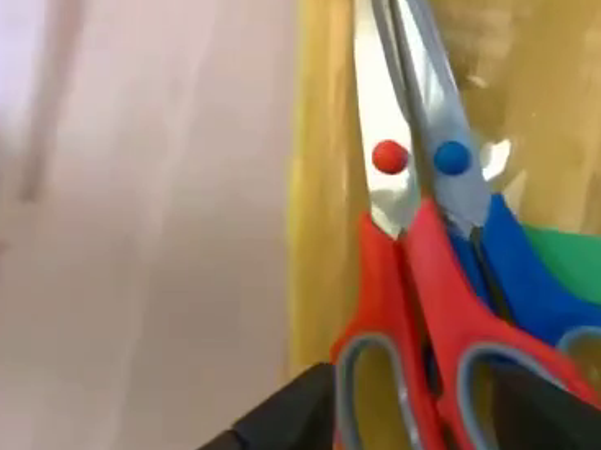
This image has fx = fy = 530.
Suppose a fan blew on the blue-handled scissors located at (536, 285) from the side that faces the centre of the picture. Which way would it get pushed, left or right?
Right
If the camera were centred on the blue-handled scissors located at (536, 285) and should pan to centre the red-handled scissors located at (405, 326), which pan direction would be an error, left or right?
Right
